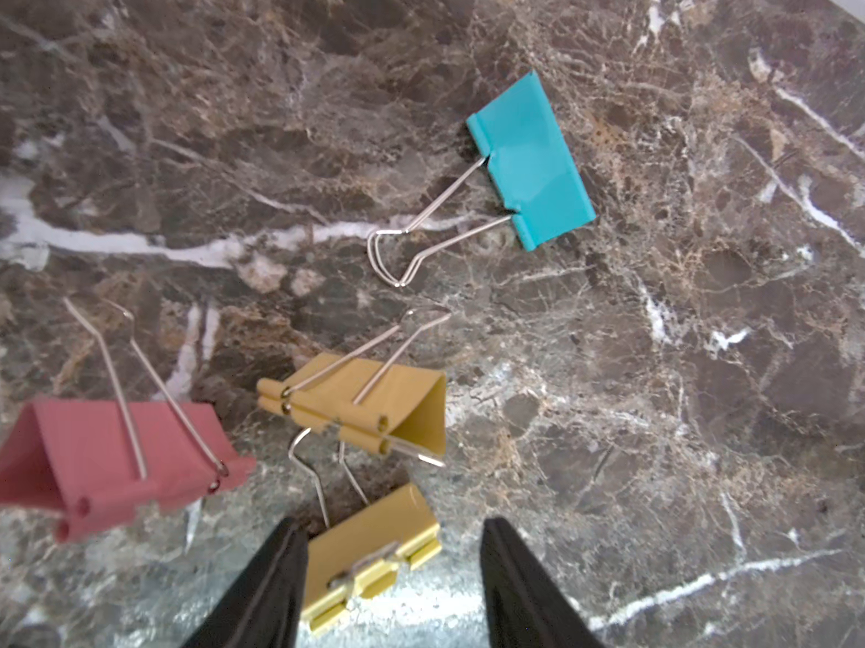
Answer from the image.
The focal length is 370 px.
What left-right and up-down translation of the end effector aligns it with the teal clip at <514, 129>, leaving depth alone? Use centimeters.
right 4.2 / up 8.7
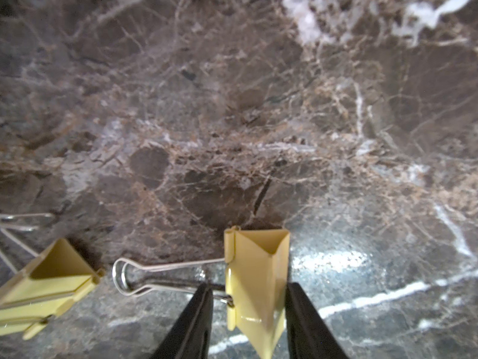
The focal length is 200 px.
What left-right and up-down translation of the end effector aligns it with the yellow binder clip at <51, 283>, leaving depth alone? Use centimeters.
left 8.1 / up 1.5
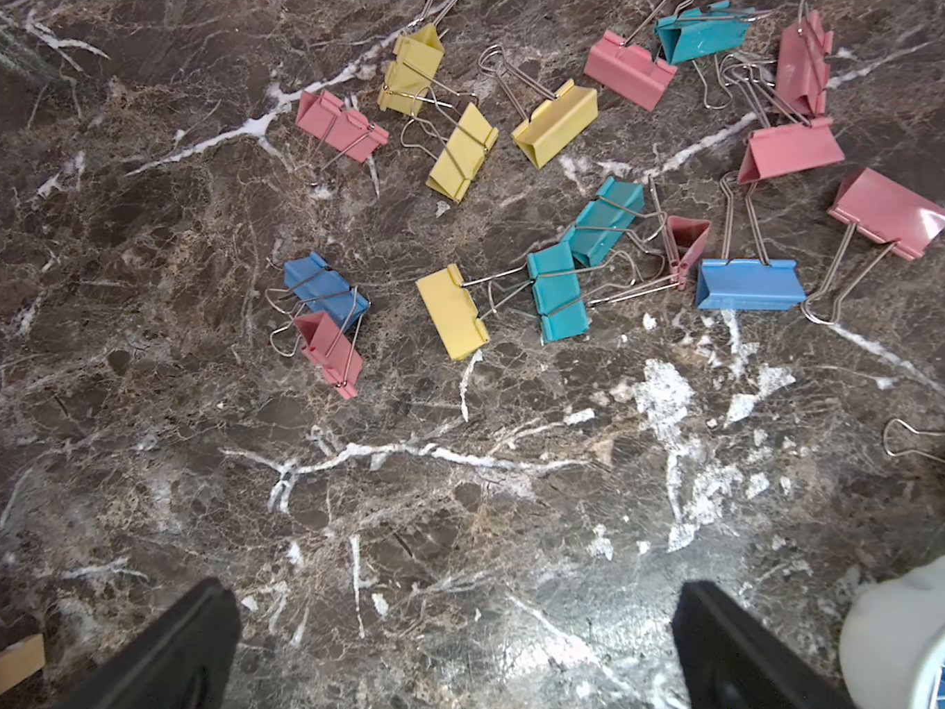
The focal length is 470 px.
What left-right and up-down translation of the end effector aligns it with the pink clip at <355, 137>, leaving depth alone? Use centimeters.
left 6.1 / up 6.2
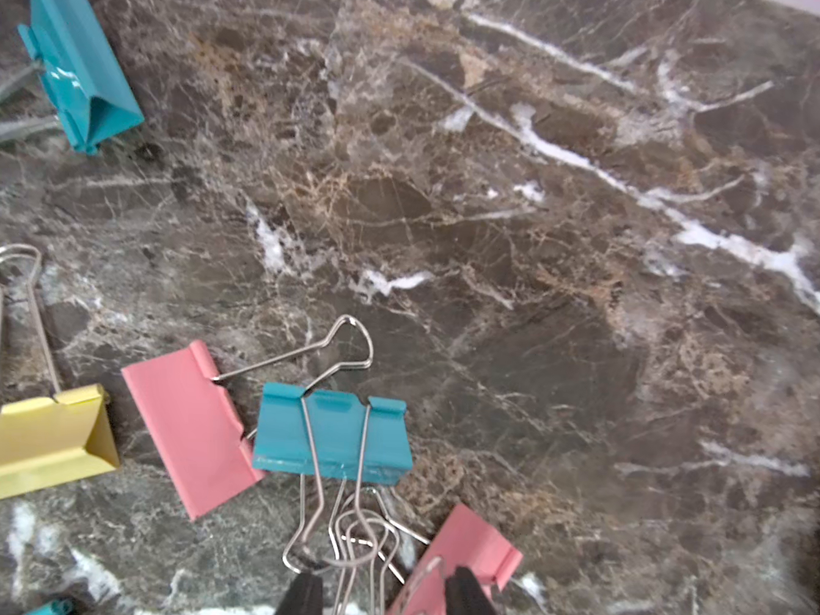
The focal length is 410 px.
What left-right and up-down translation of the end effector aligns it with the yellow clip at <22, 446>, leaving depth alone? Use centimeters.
left 11.5 / up 0.6
